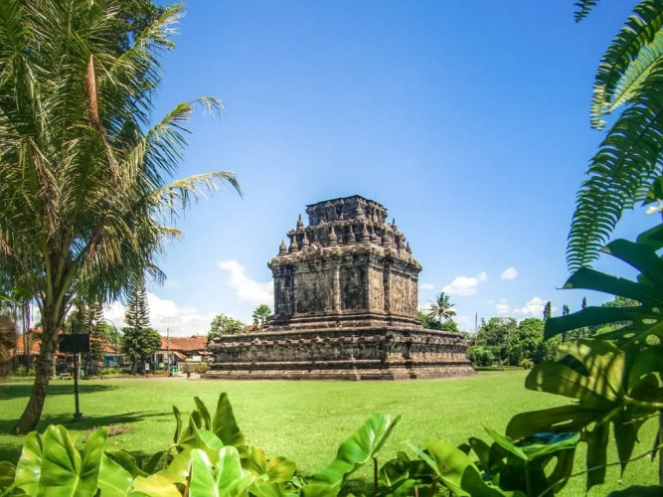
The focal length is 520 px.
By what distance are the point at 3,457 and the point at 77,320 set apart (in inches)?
195

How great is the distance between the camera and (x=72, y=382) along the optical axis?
2150 cm

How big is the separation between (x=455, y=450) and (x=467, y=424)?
23.4ft

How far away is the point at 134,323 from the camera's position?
107ft

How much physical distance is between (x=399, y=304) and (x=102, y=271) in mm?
17687

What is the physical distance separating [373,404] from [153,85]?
278 inches

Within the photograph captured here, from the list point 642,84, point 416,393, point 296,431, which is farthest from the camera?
point 416,393

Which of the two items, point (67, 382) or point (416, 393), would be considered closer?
point (416, 393)

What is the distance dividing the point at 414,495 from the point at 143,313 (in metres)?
33.7

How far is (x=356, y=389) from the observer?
14162 mm

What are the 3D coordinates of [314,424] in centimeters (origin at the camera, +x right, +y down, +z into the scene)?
(-25, 262, 766)

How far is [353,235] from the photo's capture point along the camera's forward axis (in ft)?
77.4

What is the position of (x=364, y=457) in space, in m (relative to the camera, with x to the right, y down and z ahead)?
(0.04, 0.26, 0.63)

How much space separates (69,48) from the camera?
6627 millimetres

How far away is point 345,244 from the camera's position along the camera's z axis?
2403cm

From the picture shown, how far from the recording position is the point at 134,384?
63.5 ft

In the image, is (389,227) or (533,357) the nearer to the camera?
(389,227)

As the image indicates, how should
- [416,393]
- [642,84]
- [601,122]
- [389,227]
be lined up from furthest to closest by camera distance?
[389,227] → [416,393] → [601,122] → [642,84]

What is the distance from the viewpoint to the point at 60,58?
22.0 ft

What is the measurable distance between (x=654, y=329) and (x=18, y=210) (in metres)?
7.50

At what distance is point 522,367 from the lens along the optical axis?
33651mm

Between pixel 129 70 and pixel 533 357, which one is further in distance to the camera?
pixel 533 357

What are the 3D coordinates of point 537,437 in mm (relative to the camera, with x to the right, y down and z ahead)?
(268, 247, 671)
